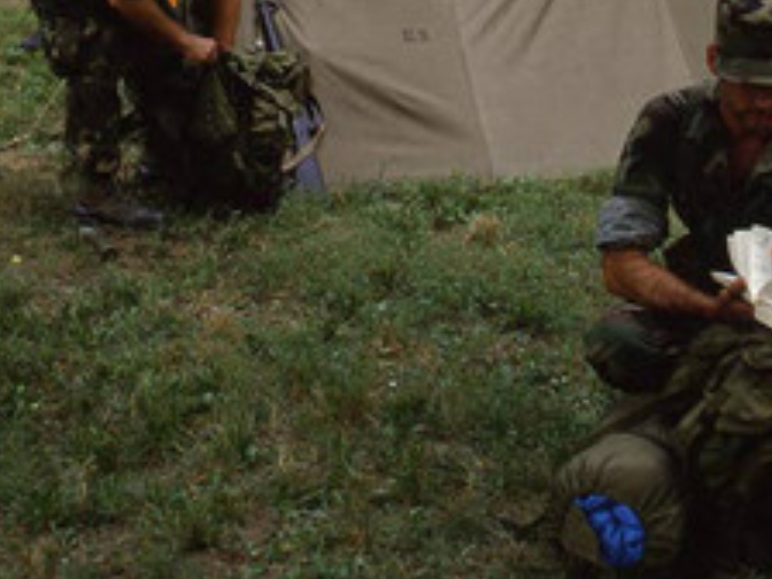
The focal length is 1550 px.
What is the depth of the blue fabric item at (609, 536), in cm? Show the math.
Opposite edges: (594, 493), (629, 570)
True size ~ 17.5 cm
Apparent size = sqrt((629 - 594)**2 + (570 - 493)**2) = 85 px
Depth = focal length * true size / apparent size = 1550 * 17.5 / 85 = 319.1 cm
